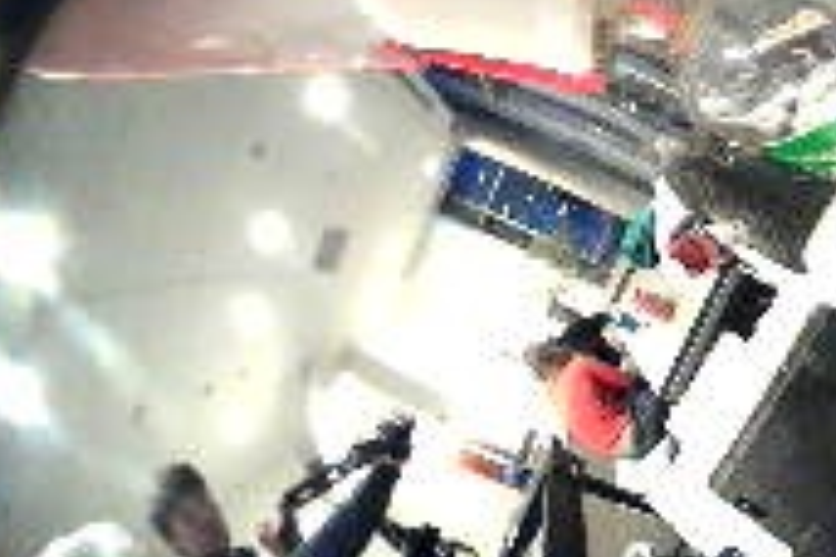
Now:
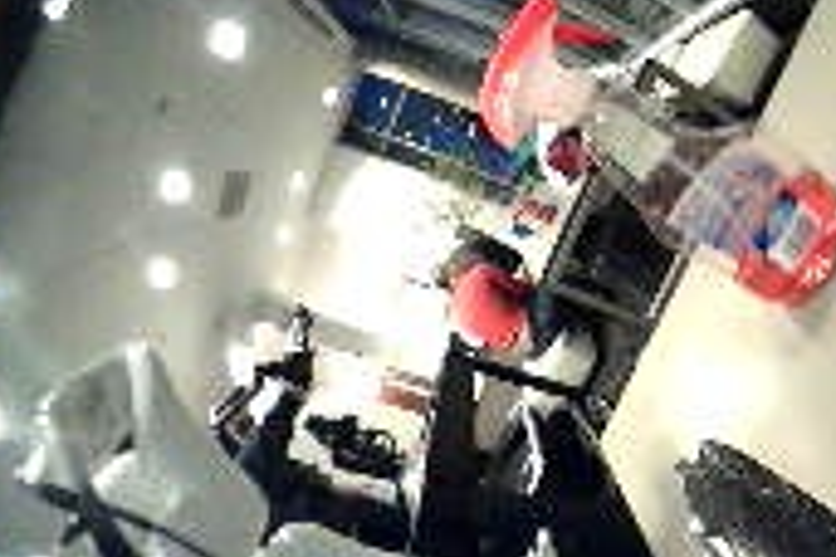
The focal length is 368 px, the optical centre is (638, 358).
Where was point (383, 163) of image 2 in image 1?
[481, 237]
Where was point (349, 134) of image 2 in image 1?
[448, 207]
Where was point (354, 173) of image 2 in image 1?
[451, 245]
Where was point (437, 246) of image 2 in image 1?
[530, 322]
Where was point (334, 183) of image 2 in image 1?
[431, 253]
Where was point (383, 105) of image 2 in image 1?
[481, 180]
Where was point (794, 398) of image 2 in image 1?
out of view
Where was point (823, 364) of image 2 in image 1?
out of view
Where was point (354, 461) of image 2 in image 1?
out of view
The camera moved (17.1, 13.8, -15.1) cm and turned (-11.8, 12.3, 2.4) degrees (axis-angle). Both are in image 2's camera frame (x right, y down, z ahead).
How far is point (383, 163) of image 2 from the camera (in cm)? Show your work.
In image 1: (481, 237)
Lens distortion: too large to triangulate
Depth by eye ≈ 439.5 cm
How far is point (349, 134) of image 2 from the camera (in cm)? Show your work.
In image 1: (448, 207)
Lens distortion: too large to triangulate
Depth by eye ≈ 407.6 cm
